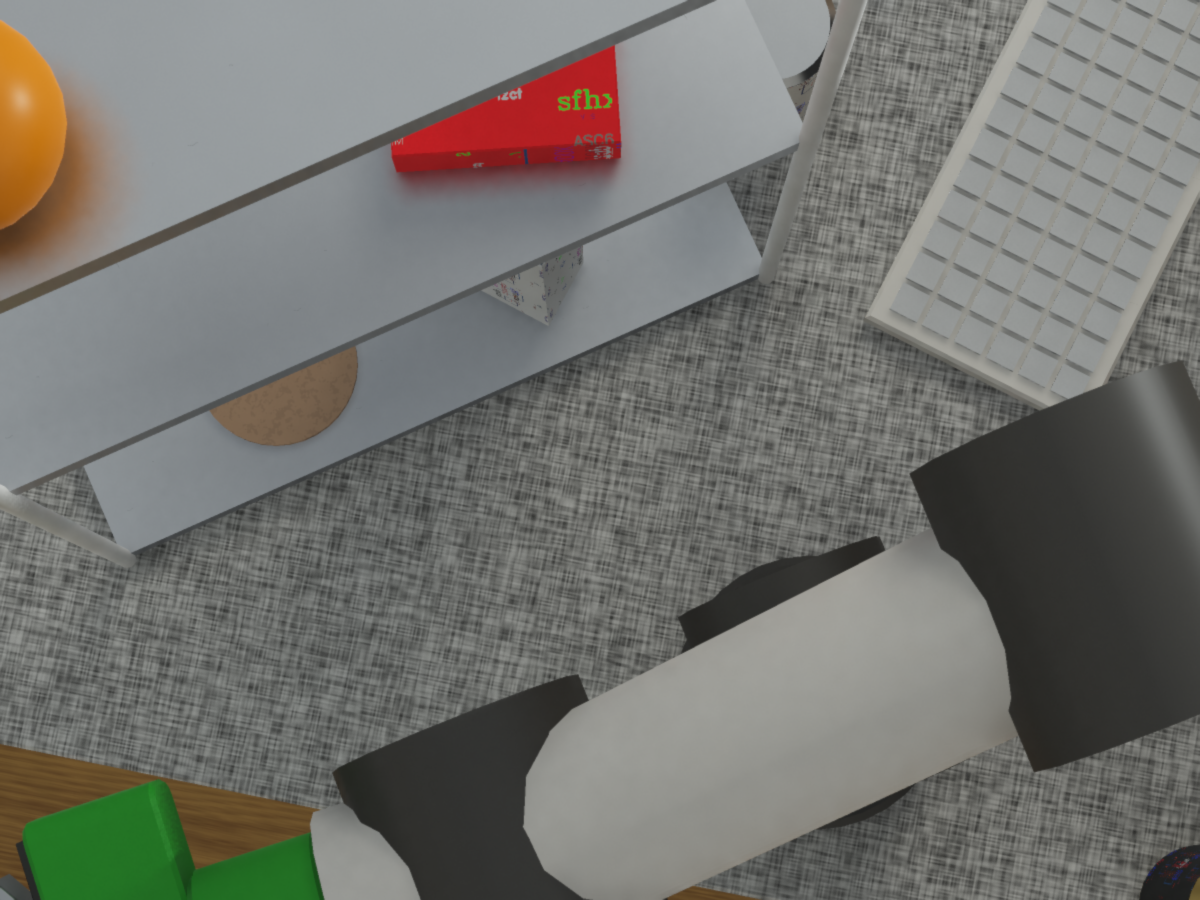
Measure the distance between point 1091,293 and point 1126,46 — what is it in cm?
13.7

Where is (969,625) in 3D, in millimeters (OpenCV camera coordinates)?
(131, 62, 939)

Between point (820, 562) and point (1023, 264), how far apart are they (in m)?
0.249

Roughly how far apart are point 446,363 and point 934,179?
0.928 ft

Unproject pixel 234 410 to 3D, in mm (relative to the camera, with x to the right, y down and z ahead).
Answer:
(-193, -21, 1397)

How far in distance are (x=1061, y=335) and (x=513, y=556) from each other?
314mm

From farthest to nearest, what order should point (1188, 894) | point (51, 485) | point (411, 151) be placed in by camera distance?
point (51, 485) > point (1188, 894) > point (411, 151)

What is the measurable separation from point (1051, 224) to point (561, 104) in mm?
409

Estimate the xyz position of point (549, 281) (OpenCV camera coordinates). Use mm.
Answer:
(-25, -83, 1305)

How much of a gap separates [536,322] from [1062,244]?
0.284 meters

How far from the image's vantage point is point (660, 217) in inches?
55.67

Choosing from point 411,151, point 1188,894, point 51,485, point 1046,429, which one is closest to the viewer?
point 1046,429

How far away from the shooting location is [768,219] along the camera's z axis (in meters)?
1.429

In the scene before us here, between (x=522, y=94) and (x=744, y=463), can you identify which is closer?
(x=522, y=94)

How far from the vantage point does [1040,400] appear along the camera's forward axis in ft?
4.599

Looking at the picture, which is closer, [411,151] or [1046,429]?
[1046,429]

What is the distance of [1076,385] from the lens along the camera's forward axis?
1.400m

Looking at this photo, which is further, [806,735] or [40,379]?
[40,379]

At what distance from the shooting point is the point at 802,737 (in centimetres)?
97.0

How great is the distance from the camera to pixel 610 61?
1.100 meters

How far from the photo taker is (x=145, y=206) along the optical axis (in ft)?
2.714

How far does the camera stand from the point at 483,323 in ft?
4.615

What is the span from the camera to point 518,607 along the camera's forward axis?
4.600 ft
